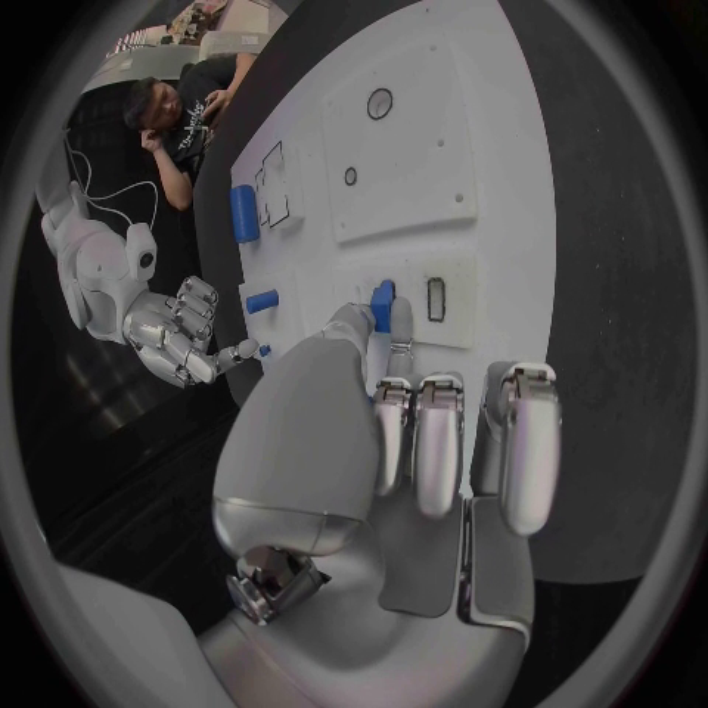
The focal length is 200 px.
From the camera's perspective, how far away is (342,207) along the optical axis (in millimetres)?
144

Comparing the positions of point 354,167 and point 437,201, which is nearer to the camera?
point 437,201

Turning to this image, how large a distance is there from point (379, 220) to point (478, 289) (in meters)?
0.078

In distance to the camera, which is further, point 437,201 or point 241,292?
point 241,292

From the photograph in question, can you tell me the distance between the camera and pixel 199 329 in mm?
192

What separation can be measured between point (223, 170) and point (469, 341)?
0.472 meters

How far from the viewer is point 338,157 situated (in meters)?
0.132

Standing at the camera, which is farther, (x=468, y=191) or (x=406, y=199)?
(x=406, y=199)

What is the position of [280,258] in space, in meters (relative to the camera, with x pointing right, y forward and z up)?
(-0.090, 0.221, 0.094)

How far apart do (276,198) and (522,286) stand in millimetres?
224

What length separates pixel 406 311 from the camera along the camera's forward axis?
0.430ft

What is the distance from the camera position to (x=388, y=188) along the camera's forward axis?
11.9cm

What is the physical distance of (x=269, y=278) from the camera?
0.734ft

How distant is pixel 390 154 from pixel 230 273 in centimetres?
36.1

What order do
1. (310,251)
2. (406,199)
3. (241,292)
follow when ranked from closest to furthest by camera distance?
(406,199)
(310,251)
(241,292)

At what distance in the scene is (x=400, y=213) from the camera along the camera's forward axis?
120 mm

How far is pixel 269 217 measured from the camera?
0.188 m

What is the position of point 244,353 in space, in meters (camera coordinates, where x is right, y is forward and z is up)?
(-0.130, 0.211, 0.002)

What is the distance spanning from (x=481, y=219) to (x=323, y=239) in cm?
13.4

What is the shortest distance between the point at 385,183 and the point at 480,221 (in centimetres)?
6.7

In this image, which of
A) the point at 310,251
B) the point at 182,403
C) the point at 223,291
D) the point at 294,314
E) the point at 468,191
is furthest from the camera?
the point at 182,403

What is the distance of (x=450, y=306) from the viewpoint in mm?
120

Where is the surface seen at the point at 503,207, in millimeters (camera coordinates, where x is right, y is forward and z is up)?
(89, 86, 71)
